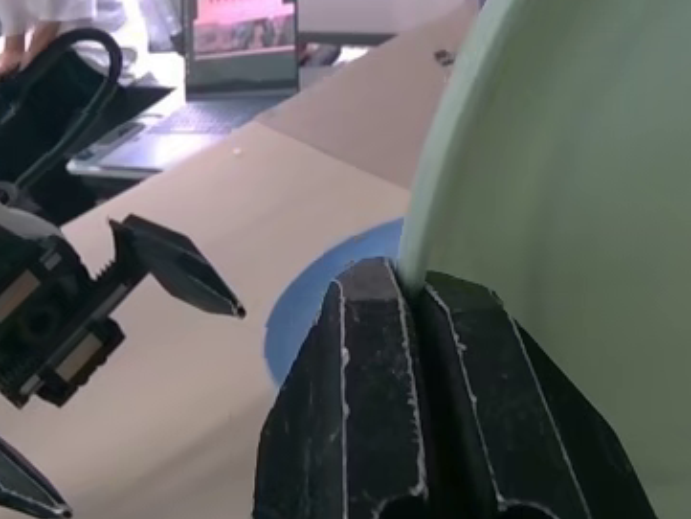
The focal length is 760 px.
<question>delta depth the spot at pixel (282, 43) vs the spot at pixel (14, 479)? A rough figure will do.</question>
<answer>91 cm</answer>
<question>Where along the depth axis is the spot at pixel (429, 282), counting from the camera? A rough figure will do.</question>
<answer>9 cm</answer>
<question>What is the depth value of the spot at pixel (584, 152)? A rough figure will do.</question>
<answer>12 cm</answer>
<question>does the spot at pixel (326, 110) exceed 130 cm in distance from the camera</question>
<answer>no</answer>
